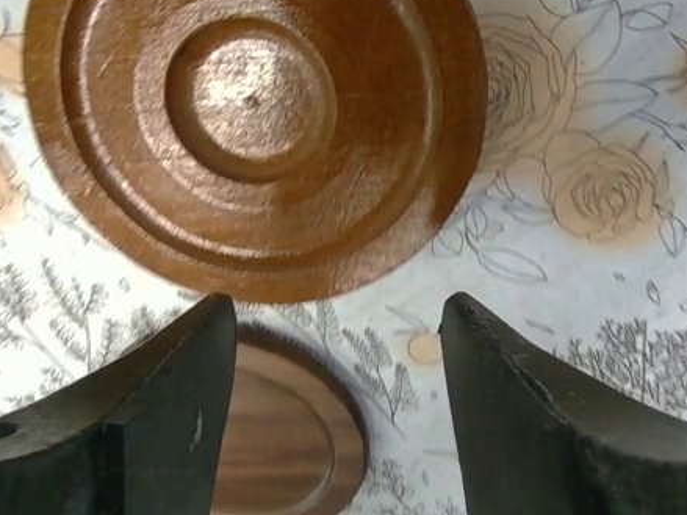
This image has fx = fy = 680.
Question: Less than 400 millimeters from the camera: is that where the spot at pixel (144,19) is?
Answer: yes

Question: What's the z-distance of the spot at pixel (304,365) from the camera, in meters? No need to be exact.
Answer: Roughly 0.20 meters from the viewpoint.

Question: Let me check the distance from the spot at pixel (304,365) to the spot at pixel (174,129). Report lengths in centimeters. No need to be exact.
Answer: They're about 8 centimeters apart.

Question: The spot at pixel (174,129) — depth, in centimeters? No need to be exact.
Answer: The camera is 17 centimeters from the spot at pixel (174,129).

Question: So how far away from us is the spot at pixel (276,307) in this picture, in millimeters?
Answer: Roughly 199 millimeters from the viewpoint.

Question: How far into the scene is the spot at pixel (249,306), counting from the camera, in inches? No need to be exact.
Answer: The depth is 8 inches.

